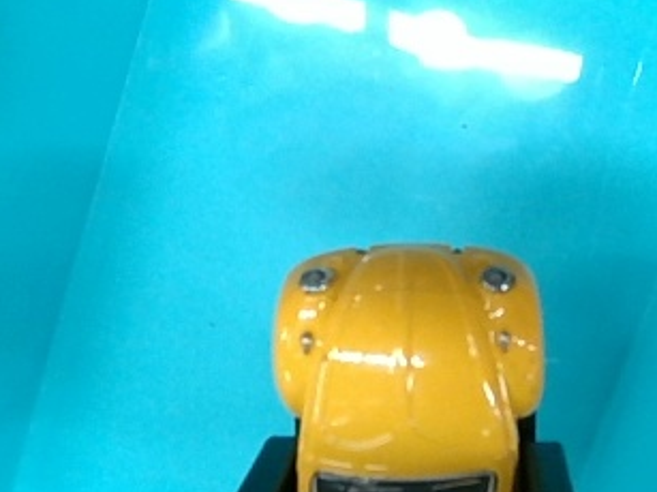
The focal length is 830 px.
hey which is further back, pixel (647,403) or pixel (484,377)
(A) pixel (647,403)
(B) pixel (484,377)
-> A
Checking: how far is pixel (426,268) from my camera right now?
(A) 151 mm
(B) 314 mm
-> A
what is distance of pixel (373,371) to the camera
(A) 140 mm
(B) 70 mm
-> A
I'm wondering how far pixel (270,127) is from pixel (426,268).
(A) 89 mm
(B) 190 mm
-> B
How far is it from pixel (75,458) over to pixel (647,403)?
(A) 118 mm
(B) 235 mm
(C) 30 mm
(D) 59 mm
-> B
Let me know the depth of pixel (311,347).
(A) 149 mm
(B) 315 mm
-> A
Taking depth into account, what's the distance between pixel (311,347) and pixel (484,377)?
(A) 31 mm
(B) 67 mm
(C) 143 mm
(D) 307 mm
-> A
